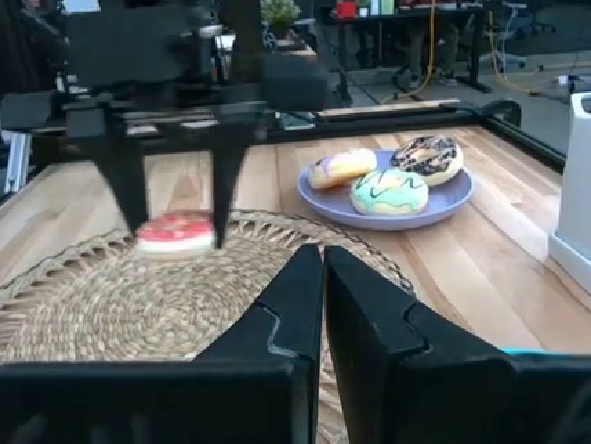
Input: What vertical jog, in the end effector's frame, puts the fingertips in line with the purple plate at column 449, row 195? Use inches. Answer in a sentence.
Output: For the arm to point straight at the purple plate at column 449, row 195, its up/down shift in the gripper frame is 4.7 in down.
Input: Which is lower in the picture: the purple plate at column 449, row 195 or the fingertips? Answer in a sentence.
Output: In the picture, the fingertips appear lower than the purple plate at column 449, row 195.
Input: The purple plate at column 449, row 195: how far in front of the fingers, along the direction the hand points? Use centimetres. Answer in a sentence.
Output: Depth-wise, along the approach, the purple plate at column 449, row 195 lies in front of the fingers by 37.2 cm.
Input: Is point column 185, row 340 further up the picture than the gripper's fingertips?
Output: No.
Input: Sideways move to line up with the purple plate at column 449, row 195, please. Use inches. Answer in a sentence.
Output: Measured sideways from the fingers, the position of the purple plate at column 449, row 195 is 6.6 in to the right.
